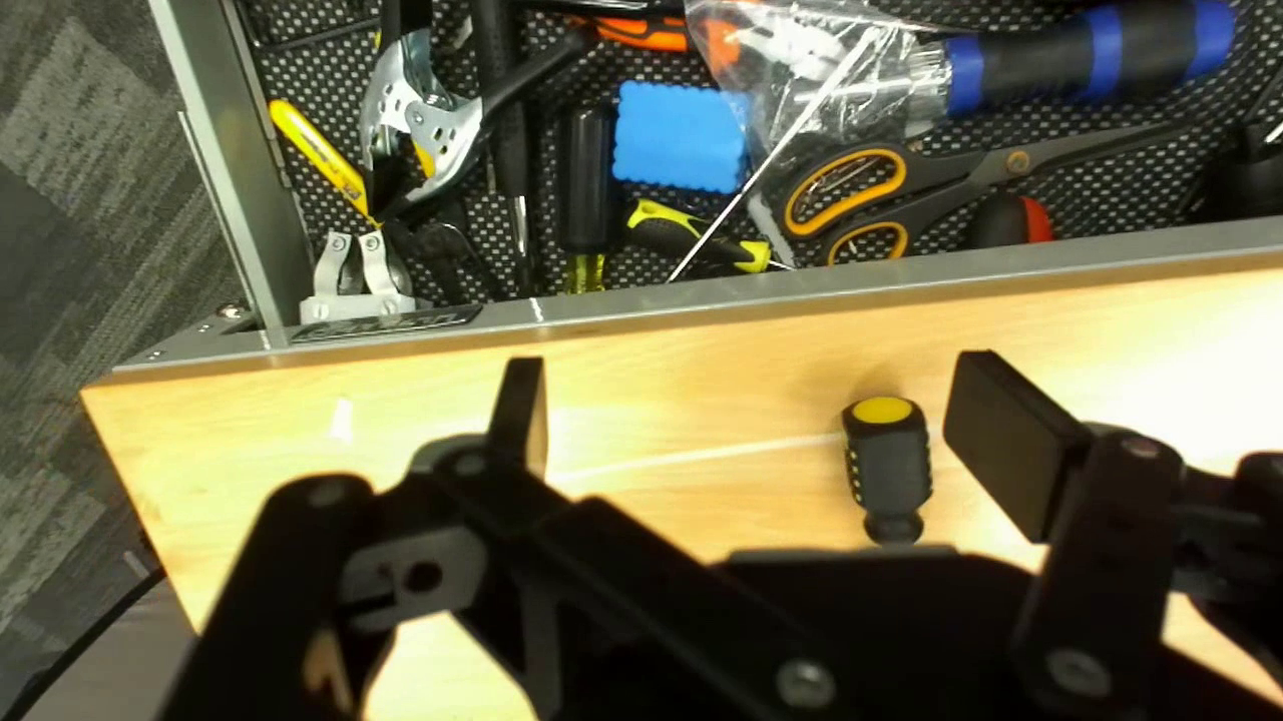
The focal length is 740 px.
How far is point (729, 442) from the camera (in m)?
0.324
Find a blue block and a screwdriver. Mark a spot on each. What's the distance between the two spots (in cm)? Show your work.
Blue block: at (681, 135), depth ≈ 36.7 cm
Screwdriver: at (888, 465), depth ≈ 28.5 cm
Difference across the image ≈ 17.1 cm
Depth difference = 36.7 − 28.5 = 8.2 cm
Total distance = √(difference across the image² + depth difference²) = √(17.1² + 8.2²) = 19.0 cm
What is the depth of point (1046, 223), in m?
0.376
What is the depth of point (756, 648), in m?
0.072
